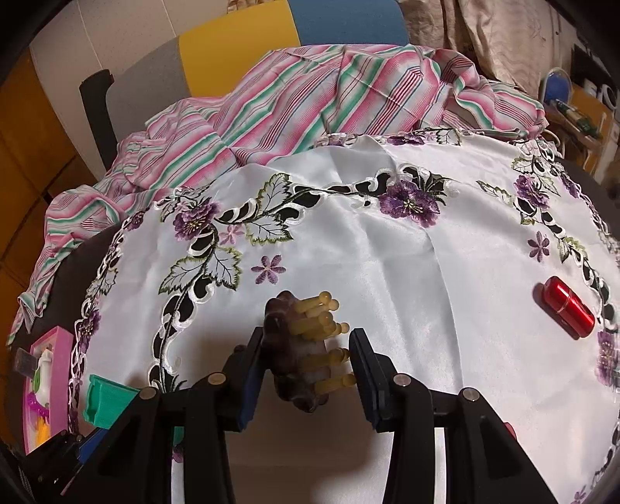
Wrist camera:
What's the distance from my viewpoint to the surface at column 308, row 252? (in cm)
19.2 cm
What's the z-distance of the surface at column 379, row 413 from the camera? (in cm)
6.4 cm
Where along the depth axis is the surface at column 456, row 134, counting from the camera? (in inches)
10.4 in
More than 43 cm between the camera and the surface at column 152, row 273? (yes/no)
no
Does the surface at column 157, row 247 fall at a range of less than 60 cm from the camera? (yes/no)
yes
